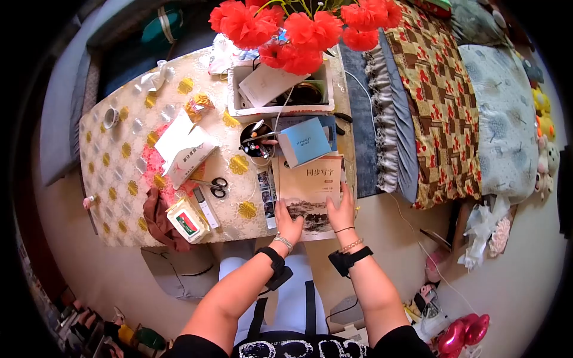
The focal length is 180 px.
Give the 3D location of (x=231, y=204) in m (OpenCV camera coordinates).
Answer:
(-0.205, 0.041, 0.594)

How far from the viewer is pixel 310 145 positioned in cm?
43.1

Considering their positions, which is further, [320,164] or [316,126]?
[320,164]

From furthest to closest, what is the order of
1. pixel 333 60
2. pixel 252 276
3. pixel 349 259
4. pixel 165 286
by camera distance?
pixel 165 286 > pixel 333 60 > pixel 349 259 > pixel 252 276

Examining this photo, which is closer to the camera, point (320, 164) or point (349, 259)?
point (349, 259)

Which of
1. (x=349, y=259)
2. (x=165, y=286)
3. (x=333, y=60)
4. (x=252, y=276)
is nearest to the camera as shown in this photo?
(x=252, y=276)

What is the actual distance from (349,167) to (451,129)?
677mm

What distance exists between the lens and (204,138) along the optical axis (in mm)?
489

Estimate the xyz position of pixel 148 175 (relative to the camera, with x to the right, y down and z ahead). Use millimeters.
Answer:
(-525, -61, 516)

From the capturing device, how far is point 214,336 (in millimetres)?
191

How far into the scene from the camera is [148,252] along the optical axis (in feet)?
3.011

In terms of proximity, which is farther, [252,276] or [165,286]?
[165,286]

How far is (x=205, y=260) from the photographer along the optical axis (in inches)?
39.40

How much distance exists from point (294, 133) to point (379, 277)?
1.266 feet

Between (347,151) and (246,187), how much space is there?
1.174ft

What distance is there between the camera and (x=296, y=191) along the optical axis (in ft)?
1.765

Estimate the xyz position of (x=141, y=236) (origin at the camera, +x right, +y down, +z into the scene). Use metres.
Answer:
(-0.647, 0.193, 0.575)

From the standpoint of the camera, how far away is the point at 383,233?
1.268 meters

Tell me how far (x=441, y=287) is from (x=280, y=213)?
2.181m

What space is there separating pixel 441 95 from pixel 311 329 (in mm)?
1120

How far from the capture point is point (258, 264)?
0.342 metres

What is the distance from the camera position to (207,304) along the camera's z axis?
244mm

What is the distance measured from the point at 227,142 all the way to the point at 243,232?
0.312m
